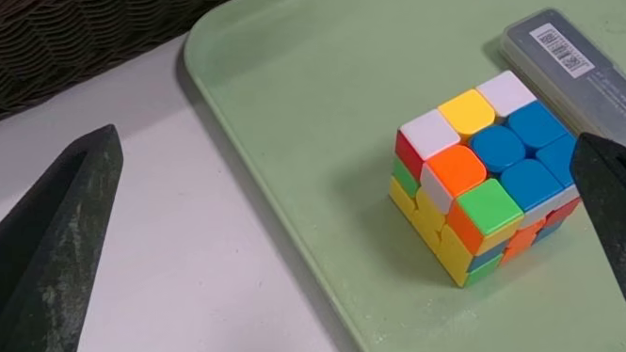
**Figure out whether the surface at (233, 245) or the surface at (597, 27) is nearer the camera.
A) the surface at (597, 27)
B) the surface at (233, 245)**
B

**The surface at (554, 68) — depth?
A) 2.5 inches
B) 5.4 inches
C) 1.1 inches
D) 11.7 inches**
D

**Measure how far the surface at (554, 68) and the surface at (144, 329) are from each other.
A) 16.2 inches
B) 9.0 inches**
B

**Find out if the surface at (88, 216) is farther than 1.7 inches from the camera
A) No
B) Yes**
B

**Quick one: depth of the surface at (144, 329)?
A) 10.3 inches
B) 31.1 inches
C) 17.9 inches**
A

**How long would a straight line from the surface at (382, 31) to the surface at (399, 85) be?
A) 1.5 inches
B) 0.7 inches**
A

